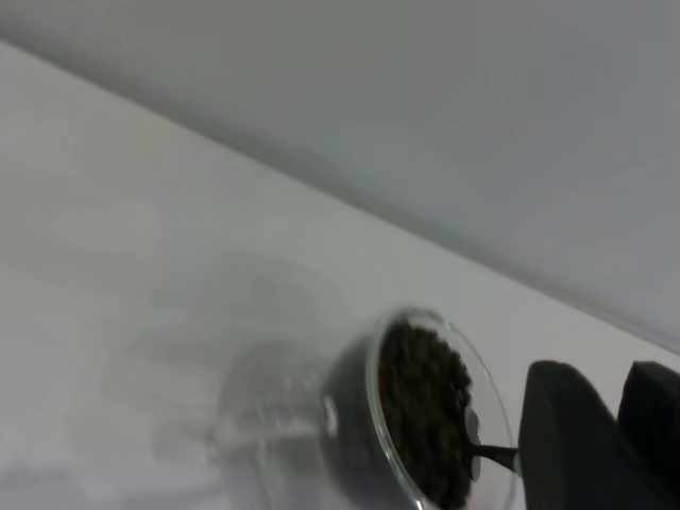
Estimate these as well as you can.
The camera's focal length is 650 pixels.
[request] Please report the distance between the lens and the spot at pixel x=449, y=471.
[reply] 244 mm
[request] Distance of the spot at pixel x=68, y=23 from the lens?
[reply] 298 mm
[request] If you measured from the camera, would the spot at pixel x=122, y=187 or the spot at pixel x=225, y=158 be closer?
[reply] the spot at pixel x=122, y=187
